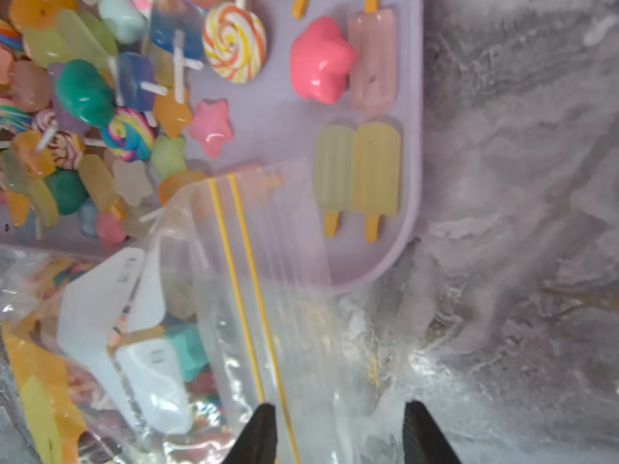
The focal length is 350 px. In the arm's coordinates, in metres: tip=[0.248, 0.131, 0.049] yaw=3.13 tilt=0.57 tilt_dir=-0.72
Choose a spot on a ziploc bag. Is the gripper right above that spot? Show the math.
Ziploc bag: pixel (153, 345)
Going straight down, the gripper lands at: (382, 361)
Offset right in the picture ≈ -0.051 m
Offset up in the picture ≈ 0.017 m
Picture right, in the arm's axes = (cos(yaw), sin(yaw)) = (cos(3.13), sin(3.13)) = (-1.000, 0.012)
Picture up, in the arm's axes = (-sin(yaw), cos(yaw)) = (-0.012, -1.000)
Move = offset right × picture right + offset up × picture up = -0.051 × (-1.000, 0.012) + 0.017 × (-0.012, -1.000) = (0.051, -0.018) m
New position = tip + move = (0.248, 0.131) + (0.051, -0.018) = (0.299, 0.113) m
Distance to move = √(0.051² + (-0.018)²) = 0.054 m
Lined up (within 0.02 m)? 0.054 ≥ 0.02, so no
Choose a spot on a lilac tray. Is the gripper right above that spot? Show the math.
Lilac tray: pixel (277, 122)
Going straight down, the gripper lands at: (382, 361)
Offset right in the picture ≈ -0.040 m
Offset up in the picture ≈ 0.083 m
Picture right, in the arm's axes = (cos(yaw), sin(yaw)) = (cos(3.13), sin(3.13)) = (-1.000, 0.012)
Picture up, in the arm's axes = (-sin(yaw), cos(yaw)) = (-0.012, -1.000)
Move = offset right × picture right + offset up × picture up = -0.040 × (-1.000, 0.012) + 0.083 × (-0.012, -1.000) = (0.039, -0.083) m
New position = tip + move = (0.248, 0.131) + (0.039, -0.083) = (0.287, 0.048) m
Distance to move = √(0.039² + (-0.083)²) = 0.092 m
Lined up (within 0.02 m)? 0.092 ≥ 0.02, so no
